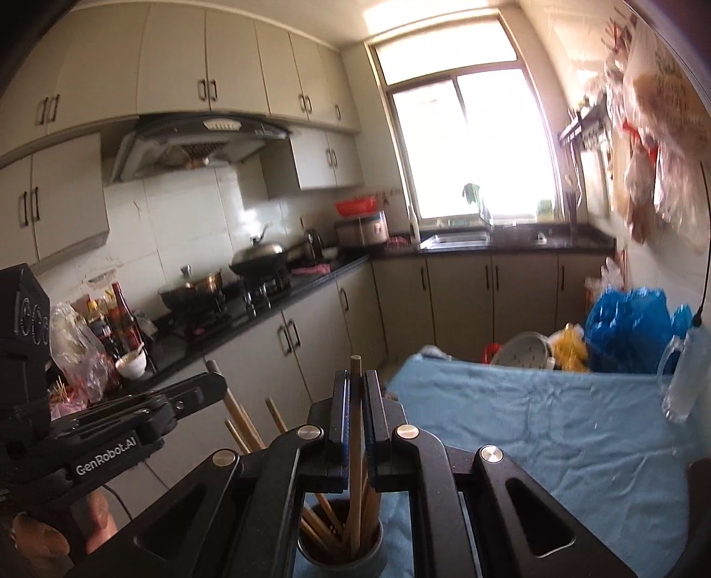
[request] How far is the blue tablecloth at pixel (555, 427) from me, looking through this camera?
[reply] 12.4 in
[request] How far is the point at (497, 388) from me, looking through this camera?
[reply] 17.6 in
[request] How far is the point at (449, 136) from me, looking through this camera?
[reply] 63.8 in
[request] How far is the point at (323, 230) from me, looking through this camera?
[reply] 82.0 in
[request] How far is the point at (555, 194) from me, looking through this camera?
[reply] 52.9 in
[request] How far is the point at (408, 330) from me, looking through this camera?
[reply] 67.3 in
